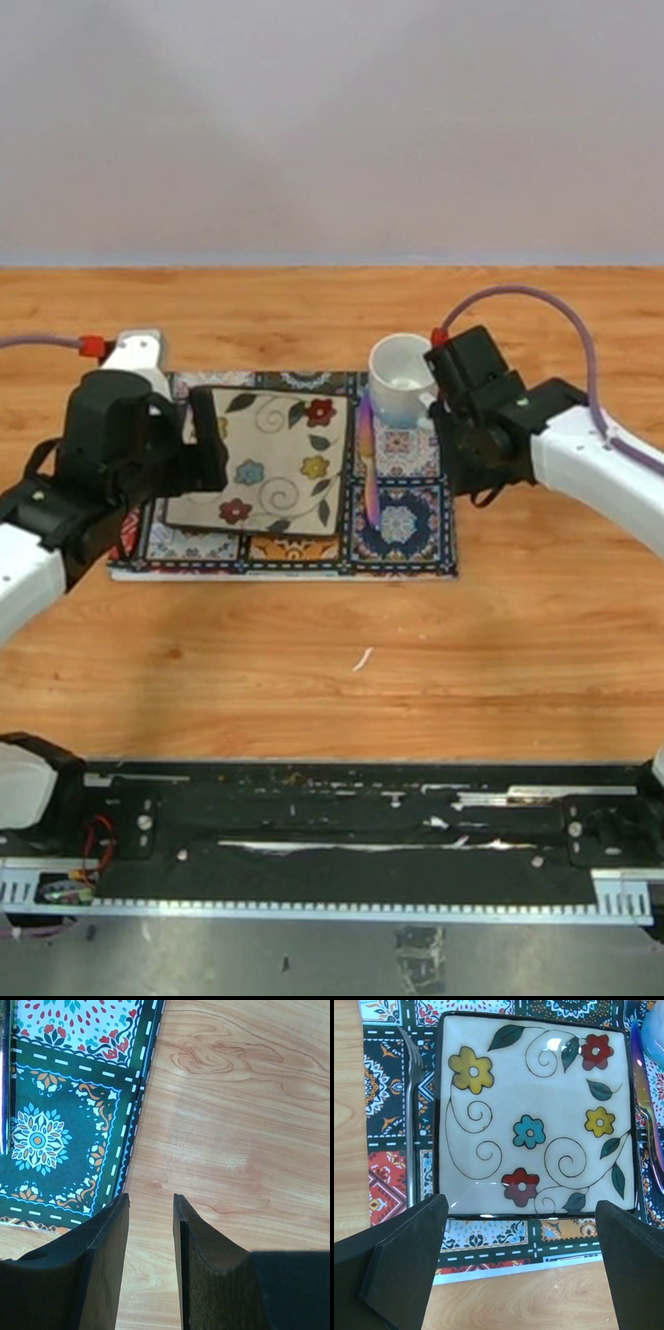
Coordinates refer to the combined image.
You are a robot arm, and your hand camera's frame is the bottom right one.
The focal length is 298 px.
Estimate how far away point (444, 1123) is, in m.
0.293
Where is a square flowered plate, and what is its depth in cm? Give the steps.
Pixel: (535, 1113)
Opposite edges: (535, 1018), (535, 1217)
Apparent span = 1217 - 1018 = 199 px
Physical span: about 21.3 cm
Depth = focal length * physical span / apparent span = 298 * 21.3 / 199 = 31.9 cm
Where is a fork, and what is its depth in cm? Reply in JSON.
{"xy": [409, 1123], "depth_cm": 29.7}
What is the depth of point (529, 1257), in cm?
30.3
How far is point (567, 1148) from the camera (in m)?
0.316
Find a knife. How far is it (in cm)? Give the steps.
Pixel: (648, 1123)
Opposite edges: (631, 1028), (663, 1194)
Apparent span = sqrt((663 - 631)^2 + (1194 - 1028)^2) = 169 px
Physical span: about 20.1 cm
Depth = focal length * physical span / apparent span = 298 * 20.1 / 169 = 35.4 cm
